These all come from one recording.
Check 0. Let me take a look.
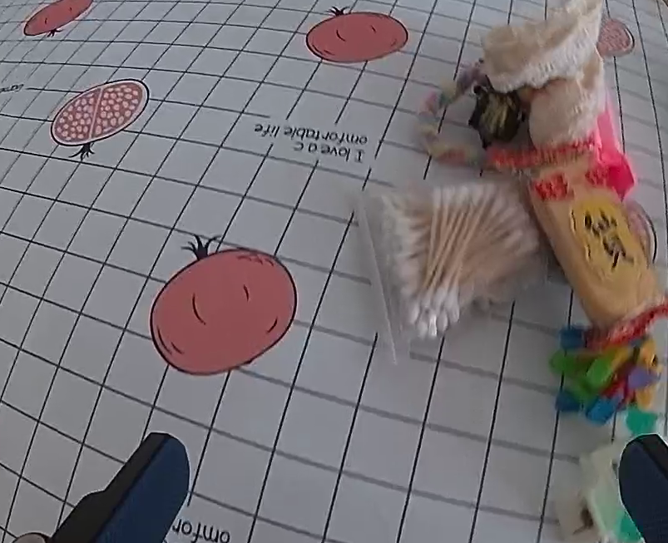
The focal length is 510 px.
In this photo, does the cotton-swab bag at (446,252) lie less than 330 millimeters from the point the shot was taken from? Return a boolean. True
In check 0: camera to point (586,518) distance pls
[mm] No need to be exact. About 181 millimeters
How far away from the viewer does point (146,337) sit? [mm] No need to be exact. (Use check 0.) About 230 millimeters
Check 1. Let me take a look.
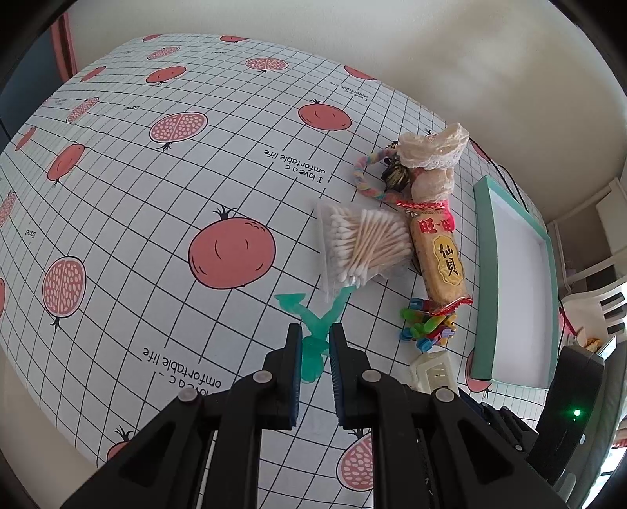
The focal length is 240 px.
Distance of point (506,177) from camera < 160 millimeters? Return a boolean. False
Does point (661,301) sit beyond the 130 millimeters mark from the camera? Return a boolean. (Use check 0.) True
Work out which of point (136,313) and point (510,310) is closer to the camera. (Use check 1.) Point (136,313)
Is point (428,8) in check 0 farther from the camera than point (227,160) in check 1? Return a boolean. True
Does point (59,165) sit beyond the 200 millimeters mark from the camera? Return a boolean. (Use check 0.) True
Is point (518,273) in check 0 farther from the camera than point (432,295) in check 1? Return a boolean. True
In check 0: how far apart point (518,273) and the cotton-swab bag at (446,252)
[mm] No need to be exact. About 34 millimeters
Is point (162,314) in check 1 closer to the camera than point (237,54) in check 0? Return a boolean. True
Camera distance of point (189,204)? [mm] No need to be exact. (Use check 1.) About 187 millimeters
